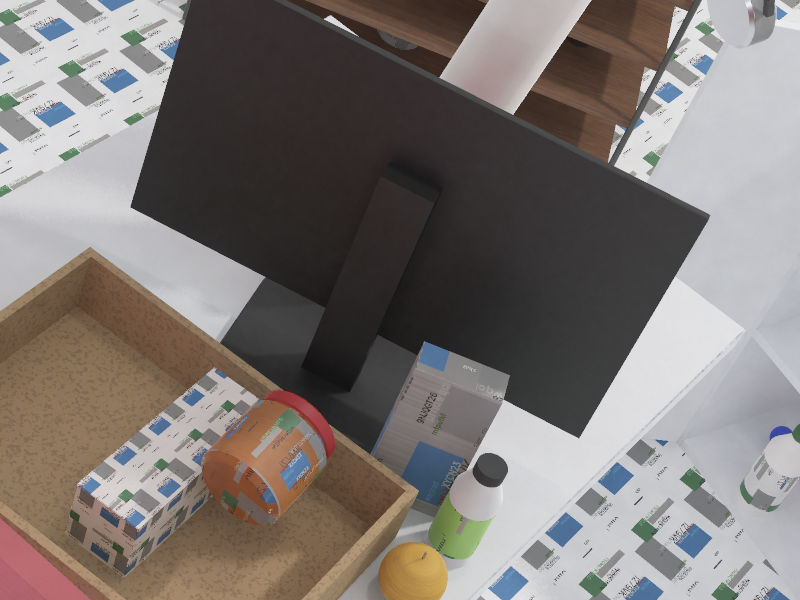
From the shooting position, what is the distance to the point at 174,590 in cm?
170.5

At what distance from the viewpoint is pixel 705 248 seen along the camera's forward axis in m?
2.747

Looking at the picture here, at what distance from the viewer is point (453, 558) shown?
181.1 centimetres

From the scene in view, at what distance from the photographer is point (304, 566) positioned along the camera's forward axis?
176.7cm

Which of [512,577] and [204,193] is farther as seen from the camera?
[512,577]

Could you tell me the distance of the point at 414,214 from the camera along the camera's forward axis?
1.756 m

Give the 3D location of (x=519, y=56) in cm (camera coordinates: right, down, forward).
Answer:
(11.5, -23.5, 185.5)

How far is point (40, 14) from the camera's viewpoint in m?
3.318

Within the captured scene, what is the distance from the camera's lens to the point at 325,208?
1.824 meters

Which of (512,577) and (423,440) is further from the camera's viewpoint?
(512,577)

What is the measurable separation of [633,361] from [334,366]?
1.223 ft

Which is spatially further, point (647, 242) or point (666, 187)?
point (666, 187)

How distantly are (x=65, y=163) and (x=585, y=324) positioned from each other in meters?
0.603

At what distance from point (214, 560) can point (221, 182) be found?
0.367 meters

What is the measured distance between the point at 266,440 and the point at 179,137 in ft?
1.100

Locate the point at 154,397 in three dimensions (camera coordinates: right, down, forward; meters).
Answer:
(-0.237, 0.094, 1.850)

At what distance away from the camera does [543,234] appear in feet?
5.745
